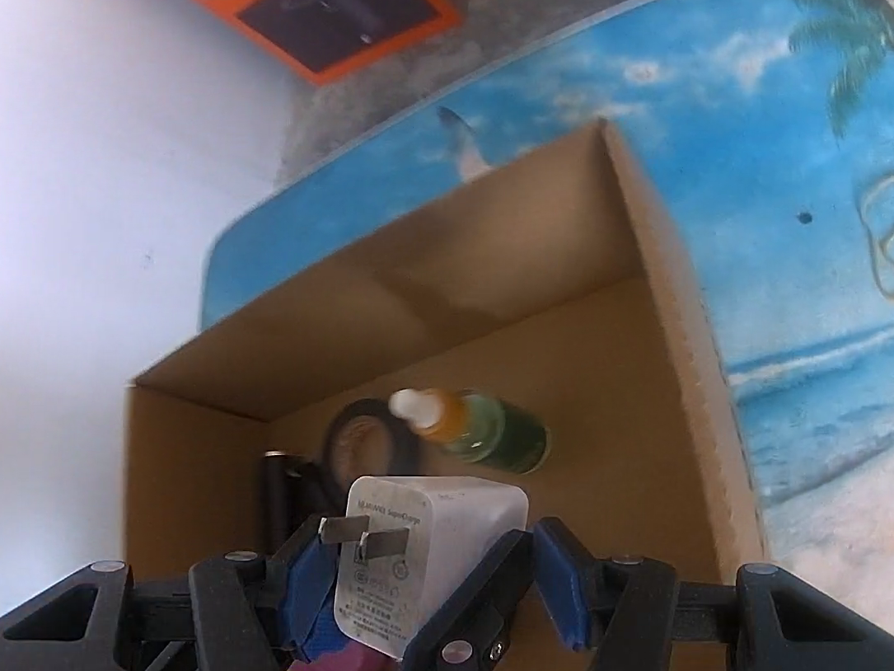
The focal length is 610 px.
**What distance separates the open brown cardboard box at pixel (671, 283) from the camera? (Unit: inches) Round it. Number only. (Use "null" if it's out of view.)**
7

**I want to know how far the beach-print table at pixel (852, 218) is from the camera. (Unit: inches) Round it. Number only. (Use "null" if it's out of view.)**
9

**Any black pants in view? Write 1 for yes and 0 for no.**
0

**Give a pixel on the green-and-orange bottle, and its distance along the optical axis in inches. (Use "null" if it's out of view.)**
(481, 436), 10 inches

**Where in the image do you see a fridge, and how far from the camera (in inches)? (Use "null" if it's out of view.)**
null

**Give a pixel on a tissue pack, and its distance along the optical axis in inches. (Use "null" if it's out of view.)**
null

